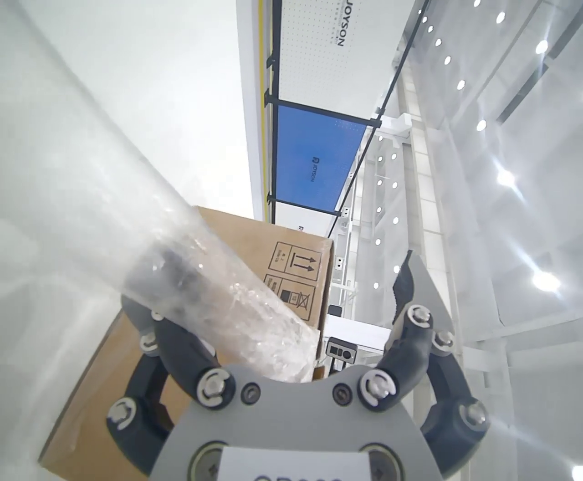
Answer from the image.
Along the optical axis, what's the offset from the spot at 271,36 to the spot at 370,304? 4.98 m
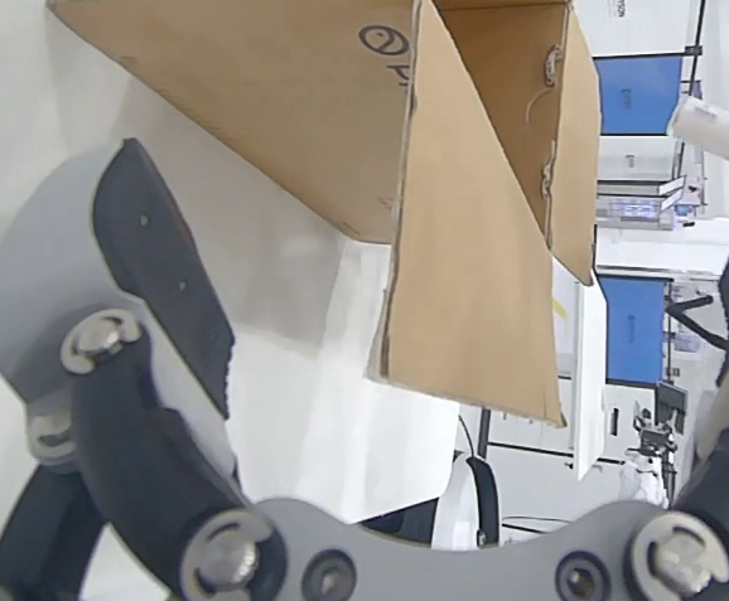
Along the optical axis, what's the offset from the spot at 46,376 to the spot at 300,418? 0.37 m
